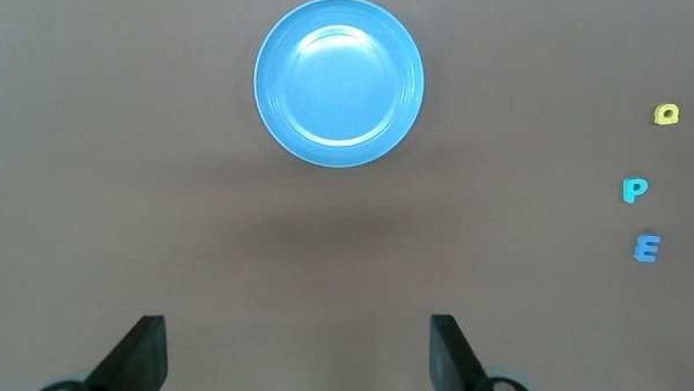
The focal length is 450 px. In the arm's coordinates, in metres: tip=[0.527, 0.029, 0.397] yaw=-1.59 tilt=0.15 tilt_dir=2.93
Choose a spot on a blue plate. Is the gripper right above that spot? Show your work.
Blue plate: at (338, 81)
Where the gripper would land: (327, 130)
Gap right in the picture ≈ 0.014 m
Gap up in the picture ≈ 0.058 m
Picture right, in the arm's axes = (cos(yaw), sin(yaw)) = (cos(-1.59), sin(-1.59)) = (-0.019, -1.000)
Picture up, in the arm's axes = (-sin(yaw), cos(yaw)) = (1.000, -0.019)
Move = gap right × picture right + gap up × picture up = 0.014 × (-0.019, -1.000) + 0.058 × (1.000, -0.019) = (0.058, -0.015) m
Goal = tip + move = (0.527, 0.029) + (0.058, -0.015) = (0.585, 0.014) m
Distance to move = √(0.058² + (-0.015)²) = 0.060 m
Lined up (within 0.02 m)? 0.060 ≥ 0.02, so no
